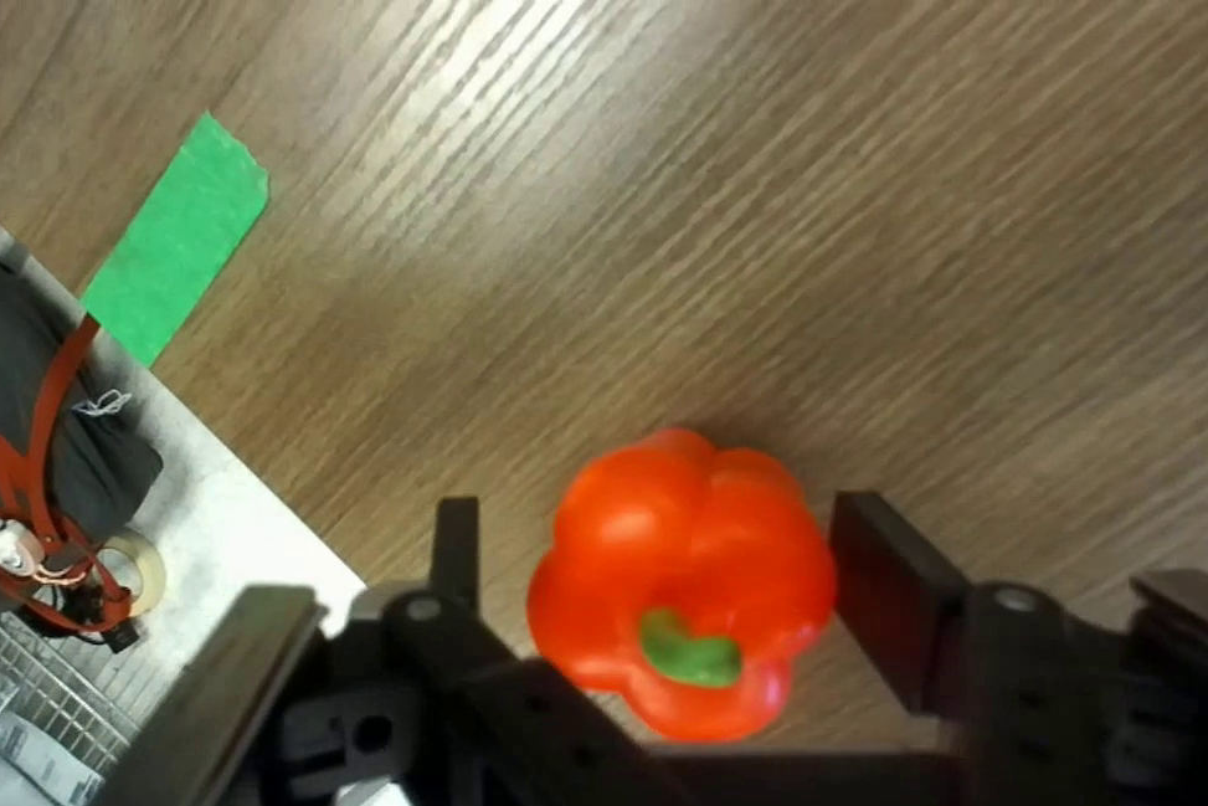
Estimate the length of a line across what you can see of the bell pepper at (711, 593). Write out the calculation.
Real size ≈ 4.8 cm
Endpoints: (558, 512), (807, 644)
Size in the image = √((807 - 558)² + (644 - 512)²) = 282 px
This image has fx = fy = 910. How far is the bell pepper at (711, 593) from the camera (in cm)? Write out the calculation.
Depth = focal length × real size / size in the image = 910 × 4.8 / 282 = 15.5 cm
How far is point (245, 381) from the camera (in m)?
0.226
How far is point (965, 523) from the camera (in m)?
0.184
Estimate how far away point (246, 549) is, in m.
1.148
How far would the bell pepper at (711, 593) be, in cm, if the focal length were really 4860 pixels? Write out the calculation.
Depth = focal length × real size / size in the image = 4860 × 4.8 / 282 = 82.7 cm
